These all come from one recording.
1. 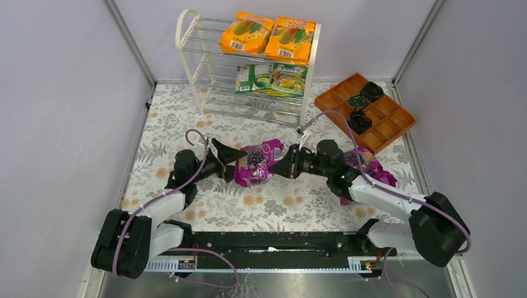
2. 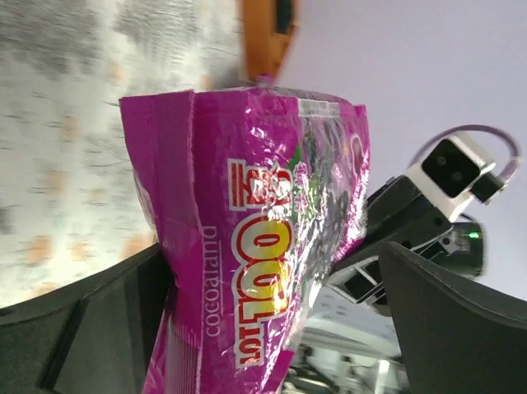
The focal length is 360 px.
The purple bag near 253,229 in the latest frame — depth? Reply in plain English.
About 11.7 centimeters from the camera.

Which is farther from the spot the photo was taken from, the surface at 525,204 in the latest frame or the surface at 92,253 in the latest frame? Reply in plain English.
It's the surface at 525,204 in the latest frame.

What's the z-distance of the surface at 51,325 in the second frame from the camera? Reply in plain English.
Maybe 7.1 centimeters.

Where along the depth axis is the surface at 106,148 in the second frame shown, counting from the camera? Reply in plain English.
Roughly 27.1 centimeters.

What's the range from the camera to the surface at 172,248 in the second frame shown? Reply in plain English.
Around 12.1 centimeters.

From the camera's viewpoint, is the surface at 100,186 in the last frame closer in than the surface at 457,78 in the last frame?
yes

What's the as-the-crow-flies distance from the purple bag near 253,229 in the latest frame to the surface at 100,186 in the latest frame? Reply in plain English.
About 19.5 centimeters, straight-line.

